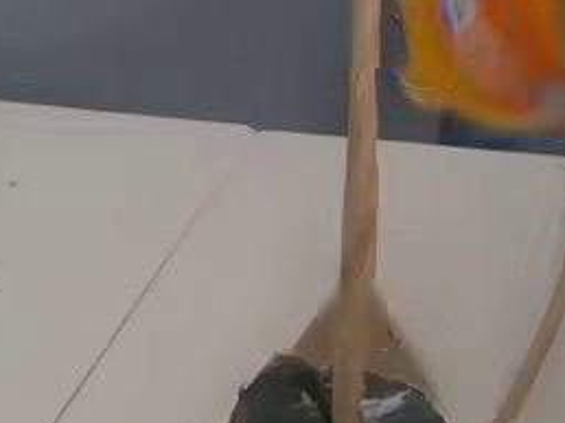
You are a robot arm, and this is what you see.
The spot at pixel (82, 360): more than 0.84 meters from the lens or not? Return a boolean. false
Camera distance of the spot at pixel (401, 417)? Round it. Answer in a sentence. The photo places the spot at pixel (401, 417) at a depth of 0.08 meters.
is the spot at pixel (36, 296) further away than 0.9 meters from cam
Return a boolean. false
